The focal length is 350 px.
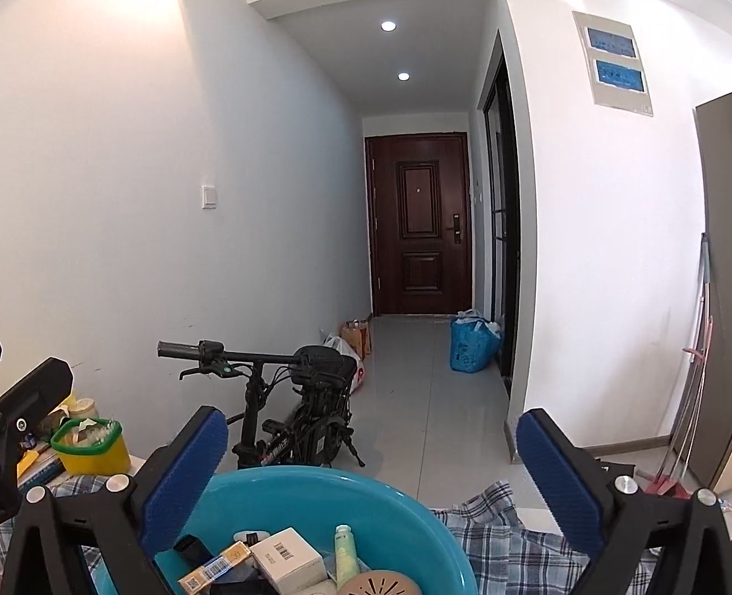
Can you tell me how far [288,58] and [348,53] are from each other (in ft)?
2.00

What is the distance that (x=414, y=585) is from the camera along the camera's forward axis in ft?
0.77

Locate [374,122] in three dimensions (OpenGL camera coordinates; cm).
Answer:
(9.8, 212.0, -380.4)

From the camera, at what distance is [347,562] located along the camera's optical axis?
0.929ft

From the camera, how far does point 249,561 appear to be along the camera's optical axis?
0.29 m

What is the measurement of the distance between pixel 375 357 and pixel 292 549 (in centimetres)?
267.8

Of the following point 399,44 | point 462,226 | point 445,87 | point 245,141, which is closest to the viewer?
point 245,141

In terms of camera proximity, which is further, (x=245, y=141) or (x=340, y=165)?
(x=340, y=165)

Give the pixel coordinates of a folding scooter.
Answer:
(293, 413)

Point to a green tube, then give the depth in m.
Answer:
[346,553], 0.295 m

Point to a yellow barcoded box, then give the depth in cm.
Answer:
(214, 567), 23.3 cm

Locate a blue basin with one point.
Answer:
(315, 477)

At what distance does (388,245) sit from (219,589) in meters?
3.99

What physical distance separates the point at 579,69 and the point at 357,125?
113.95 inches

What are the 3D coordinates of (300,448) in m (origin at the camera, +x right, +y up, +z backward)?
(-0.243, -0.559, -1.177)

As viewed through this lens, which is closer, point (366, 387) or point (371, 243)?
point (366, 387)

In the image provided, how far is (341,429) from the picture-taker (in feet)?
4.83

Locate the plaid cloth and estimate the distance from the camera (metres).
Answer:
(528, 564), 0.269 metres

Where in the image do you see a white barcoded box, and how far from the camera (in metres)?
[287,558], 0.269 metres

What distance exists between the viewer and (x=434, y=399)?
7.124ft

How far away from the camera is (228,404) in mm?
1355

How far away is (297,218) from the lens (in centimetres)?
209.5

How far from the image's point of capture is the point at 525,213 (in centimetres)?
137.9
